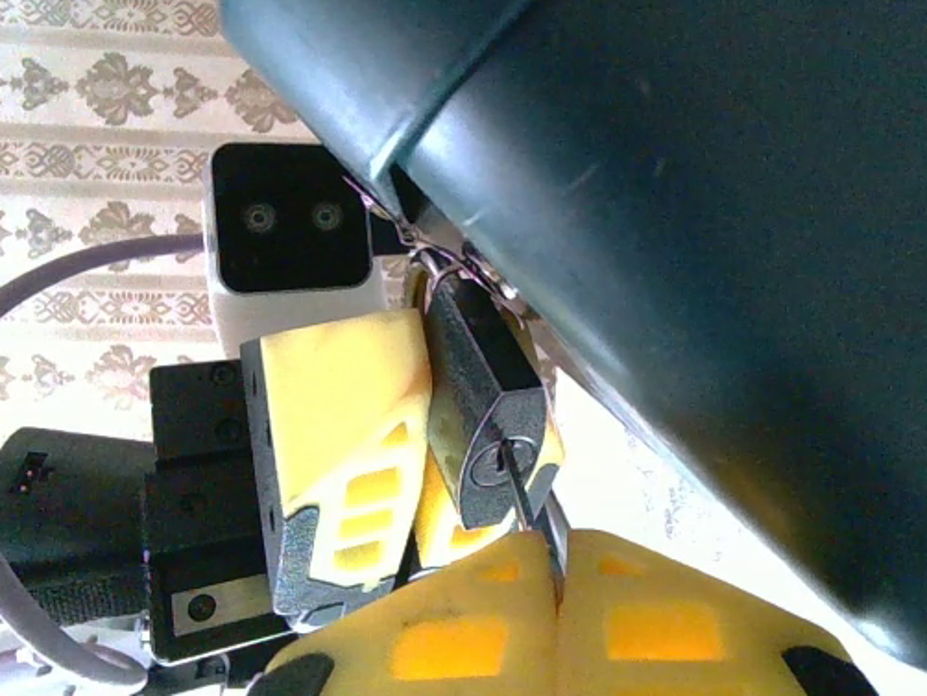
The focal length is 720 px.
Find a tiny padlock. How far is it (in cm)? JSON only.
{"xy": [490, 394], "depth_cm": 10.6}
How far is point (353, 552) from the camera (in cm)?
14.2
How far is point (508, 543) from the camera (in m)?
0.085
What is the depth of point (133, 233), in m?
0.703
